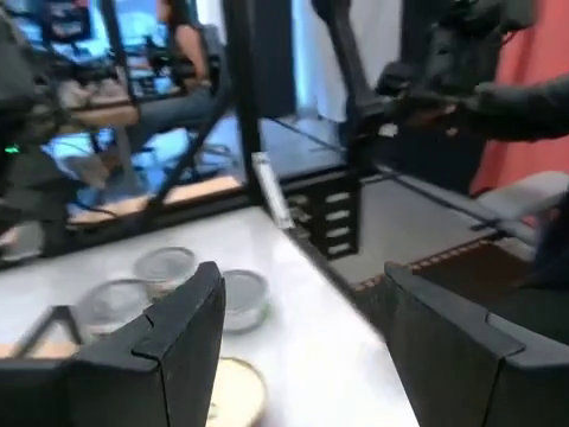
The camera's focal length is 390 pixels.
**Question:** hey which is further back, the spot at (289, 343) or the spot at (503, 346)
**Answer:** the spot at (289, 343)

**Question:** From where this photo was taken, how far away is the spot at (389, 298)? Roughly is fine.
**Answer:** 10 cm

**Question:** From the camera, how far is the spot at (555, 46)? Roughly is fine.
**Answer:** 172 cm

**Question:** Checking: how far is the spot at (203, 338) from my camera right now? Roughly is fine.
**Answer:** 8 cm

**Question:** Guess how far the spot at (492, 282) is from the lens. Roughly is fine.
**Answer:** 187 cm

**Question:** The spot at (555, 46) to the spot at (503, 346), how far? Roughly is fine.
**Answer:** 215 cm

